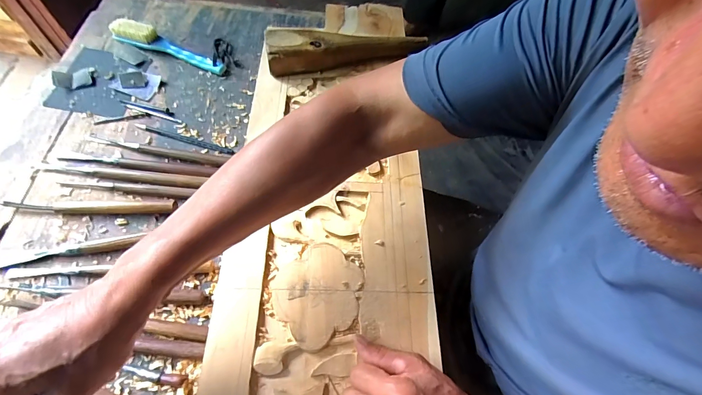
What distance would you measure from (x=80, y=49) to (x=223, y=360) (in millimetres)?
621

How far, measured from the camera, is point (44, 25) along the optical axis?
1.10 m

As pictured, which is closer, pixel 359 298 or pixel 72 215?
pixel 359 298

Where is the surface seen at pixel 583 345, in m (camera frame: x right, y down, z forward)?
(0.167, 0.107, 0.243)

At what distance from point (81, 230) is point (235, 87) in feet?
1.07

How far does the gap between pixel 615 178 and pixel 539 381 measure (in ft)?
0.88

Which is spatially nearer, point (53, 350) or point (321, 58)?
point (53, 350)

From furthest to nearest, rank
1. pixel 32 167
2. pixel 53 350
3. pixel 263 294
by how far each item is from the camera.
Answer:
1. pixel 32 167
2. pixel 263 294
3. pixel 53 350

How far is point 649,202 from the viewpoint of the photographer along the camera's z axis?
0.10 metres

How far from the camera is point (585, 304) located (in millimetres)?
239

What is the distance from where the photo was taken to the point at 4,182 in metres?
0.48

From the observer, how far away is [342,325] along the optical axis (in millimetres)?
383

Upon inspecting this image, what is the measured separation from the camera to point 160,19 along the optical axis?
660 mm

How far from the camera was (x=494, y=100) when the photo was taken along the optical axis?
272 millimetres

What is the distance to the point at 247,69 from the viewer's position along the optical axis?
2.106 ft

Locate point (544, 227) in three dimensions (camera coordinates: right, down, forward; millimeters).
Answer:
(166, 26, 289)

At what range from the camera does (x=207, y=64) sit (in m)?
0.61

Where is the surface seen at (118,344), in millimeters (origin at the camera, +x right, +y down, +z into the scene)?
(-173, 110, 251)

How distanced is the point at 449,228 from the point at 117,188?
52.6cm

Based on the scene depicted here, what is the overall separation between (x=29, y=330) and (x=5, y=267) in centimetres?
27.5

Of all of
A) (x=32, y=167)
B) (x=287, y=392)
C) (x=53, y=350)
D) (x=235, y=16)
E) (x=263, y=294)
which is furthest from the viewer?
(x=235, y=16)

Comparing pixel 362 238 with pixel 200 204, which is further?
pixel 362 238

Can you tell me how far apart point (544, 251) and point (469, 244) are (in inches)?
11.76
